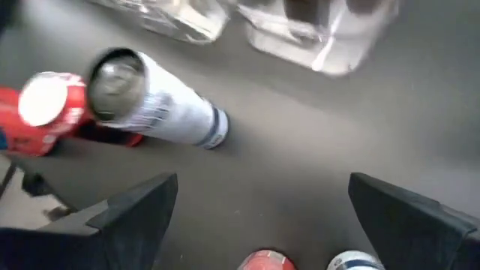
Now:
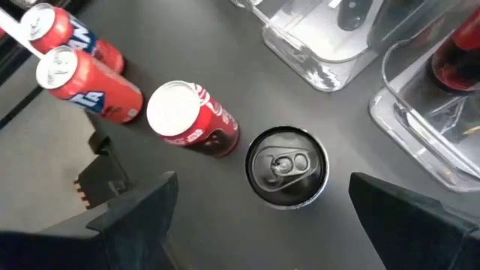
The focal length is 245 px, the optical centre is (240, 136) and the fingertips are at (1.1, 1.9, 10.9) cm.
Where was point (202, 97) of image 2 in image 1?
[67, 78]
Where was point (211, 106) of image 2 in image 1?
[83, 84]
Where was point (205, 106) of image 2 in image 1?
[73, 85]
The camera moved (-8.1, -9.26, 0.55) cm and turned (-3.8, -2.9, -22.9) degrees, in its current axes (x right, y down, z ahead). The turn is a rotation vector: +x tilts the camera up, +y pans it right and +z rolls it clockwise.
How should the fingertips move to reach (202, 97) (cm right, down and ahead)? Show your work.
Match in image 1: (67, 78)
Lens distortion: small
Corrected for the turn = (67, 78) rotated by (3.8, 2.9, 22.9) degrees = (119, 2)
Parallax in y = 2 - 97 = -95 px
Pixels from centre = 2 - 136 = -134 px
Depth = (focal length × move down - pixels from centre × move ahead) / parallax = (245 × (-9.26) - (-134) × 0.55) / (-95) = (-2268.7 - (-73.7)) / (-95) = -2195 / (-95) = 23.1 cm
Right of the camera = (x - centre x) × depth / focal length = (202 - 240) × 23.1 / 245 = -3.6 cm
Down from the camera = (y - centre y) × depth / focal length = (97 - 136) × 23.1 / 245 = -3.7 cm
From the fingertips = (right, down, depth) - fingertips = (-3.6, -3.7, 23.1) - (1.1, 1.9, 10.9) = (-4.7, -5.6, 12.2) cm
Would the fingertips close on that exact spot? no
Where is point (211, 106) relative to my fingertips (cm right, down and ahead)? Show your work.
Match in image 1: (83, 84)
Lens distortion: small
Corrected for the turn = (83, 84) rotated by (3.8, 2.9, 22.9) degrees = (131, 14)
Parallax in y = 14 - 106 = -92 px
Pixels from centre = 14 - 136 = -122 px
Depth = (focal length × move down - pixels from centre × move ahead) / parallax = (245 × (-9.26) - (-122) × 0.55) / (-92) = (-2268.7 - (-67.1)) / (-92) = -2201.6 / (-92) = 23.9 cm
Right of the camera = (x - centre x) × depth / focal length = (211 - 240) × 23.9 / 245 = -2.8 cm
Down from the camera = (y - centre y) × depth / focal length = (106 - 136) × 23.9 / 245 = -2.9 cm
From the fingertips = (right, down, depth) - fingertips = (-2.8, -2.9, 23.9) - (1.1, 1.9, 10.9) = (-3.9, -4.8, 13.0) cm
Would the fingertips close on that exact spot? no
